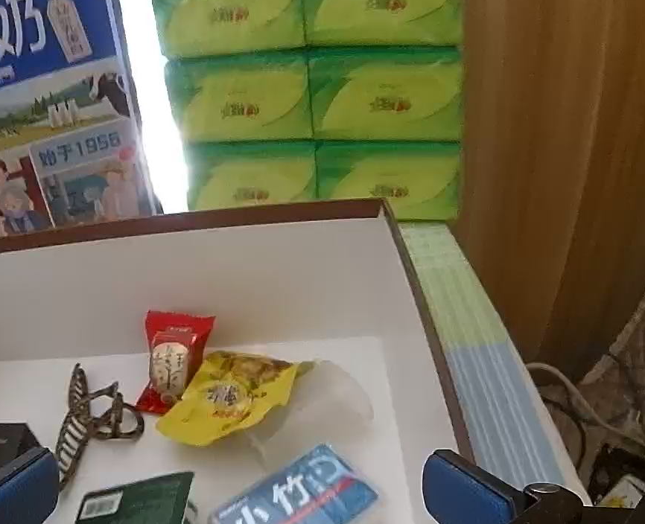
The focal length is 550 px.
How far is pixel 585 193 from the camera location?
0.705 m

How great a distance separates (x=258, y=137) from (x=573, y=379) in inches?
26.53

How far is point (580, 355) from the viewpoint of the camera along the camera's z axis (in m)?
0.898

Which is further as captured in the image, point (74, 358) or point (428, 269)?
point (428, 269)

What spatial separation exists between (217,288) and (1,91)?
0.257 metres

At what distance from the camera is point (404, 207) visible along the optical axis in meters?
0.518

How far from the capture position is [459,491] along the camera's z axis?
111mm

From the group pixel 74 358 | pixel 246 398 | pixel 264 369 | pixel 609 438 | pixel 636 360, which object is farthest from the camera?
pixel 636 360

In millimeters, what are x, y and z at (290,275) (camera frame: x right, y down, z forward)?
(-21, 9, 368)

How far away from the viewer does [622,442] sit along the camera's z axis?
25.87 inches

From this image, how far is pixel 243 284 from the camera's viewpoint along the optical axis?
1.213 feet

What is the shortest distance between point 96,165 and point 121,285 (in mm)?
169

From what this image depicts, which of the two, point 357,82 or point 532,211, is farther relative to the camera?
point 532,211

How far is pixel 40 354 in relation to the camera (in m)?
0.391

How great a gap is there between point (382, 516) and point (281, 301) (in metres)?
0.160

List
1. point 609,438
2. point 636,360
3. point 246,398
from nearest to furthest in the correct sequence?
1. point 246,398
2. point 609,438
3. point 636,360

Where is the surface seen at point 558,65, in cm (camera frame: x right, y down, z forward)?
(28.2, -23.4, 59.0)

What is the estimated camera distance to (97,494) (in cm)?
29.4

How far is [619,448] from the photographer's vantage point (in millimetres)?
649

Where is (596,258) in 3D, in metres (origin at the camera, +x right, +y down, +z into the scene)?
(0.419, -0.014, 0.780)

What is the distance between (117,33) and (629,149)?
0.645 meters

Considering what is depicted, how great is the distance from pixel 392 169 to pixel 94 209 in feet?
0.915

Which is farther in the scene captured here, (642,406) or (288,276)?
(642,406)
